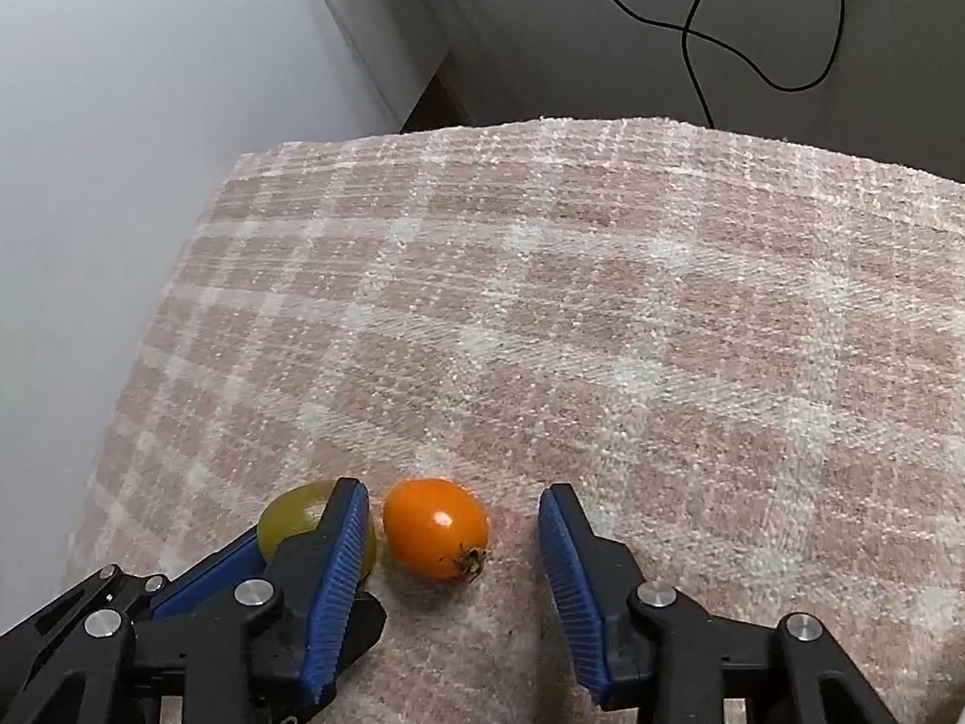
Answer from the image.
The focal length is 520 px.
Across, is the small orange fruit at (437, 529) bigger than 0.01 m? Write 1 for yes and 0 for no.
=> 1
What's the distance to the small orange fruit at (437, 529) from the camera position?
=> Approx. 0.120 m.
